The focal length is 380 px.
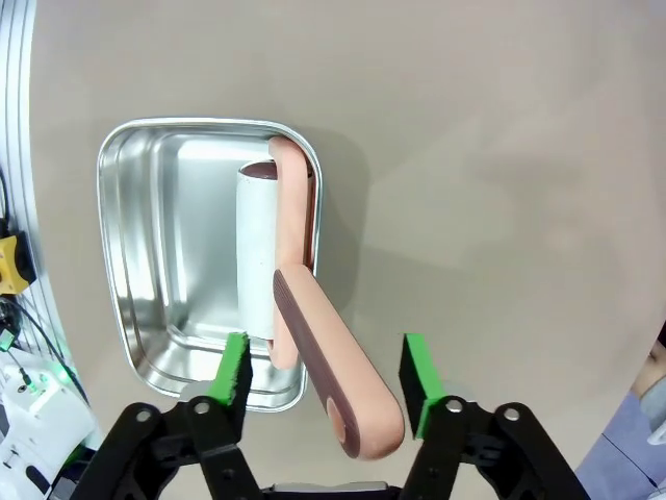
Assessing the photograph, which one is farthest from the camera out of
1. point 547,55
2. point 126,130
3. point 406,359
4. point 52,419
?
point 52,419

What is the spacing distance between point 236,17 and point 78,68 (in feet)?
0.41

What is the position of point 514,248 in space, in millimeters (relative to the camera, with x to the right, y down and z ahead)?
(128, -6, 248)

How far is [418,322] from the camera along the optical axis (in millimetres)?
273

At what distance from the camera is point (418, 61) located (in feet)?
0.67

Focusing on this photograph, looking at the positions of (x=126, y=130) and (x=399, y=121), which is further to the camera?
(x=399, y=121)

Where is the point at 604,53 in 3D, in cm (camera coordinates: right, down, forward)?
(18.9, -14.2, 18.7)

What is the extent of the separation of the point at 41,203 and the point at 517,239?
1.228 ft

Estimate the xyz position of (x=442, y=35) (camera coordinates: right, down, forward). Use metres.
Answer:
(0.066, -0.134, 0.196)

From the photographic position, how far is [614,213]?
0.23 metres

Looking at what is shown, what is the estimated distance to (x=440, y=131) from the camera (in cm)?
22.0

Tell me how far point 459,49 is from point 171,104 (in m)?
0.19

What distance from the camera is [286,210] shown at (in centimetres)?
18.6

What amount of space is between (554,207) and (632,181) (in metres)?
0.08

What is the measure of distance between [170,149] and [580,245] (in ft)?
0.99

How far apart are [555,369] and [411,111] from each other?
25.5cm

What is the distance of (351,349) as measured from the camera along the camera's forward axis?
13.2 cm

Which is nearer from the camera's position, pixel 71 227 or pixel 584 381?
pixel 71 227

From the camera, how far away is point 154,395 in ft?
1.03

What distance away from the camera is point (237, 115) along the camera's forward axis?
220 mm

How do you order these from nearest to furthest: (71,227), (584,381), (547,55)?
(547,55) → (71,227) → (584,381)

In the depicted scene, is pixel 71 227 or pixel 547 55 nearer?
pixel 547 55

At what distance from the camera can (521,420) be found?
0.308 ft
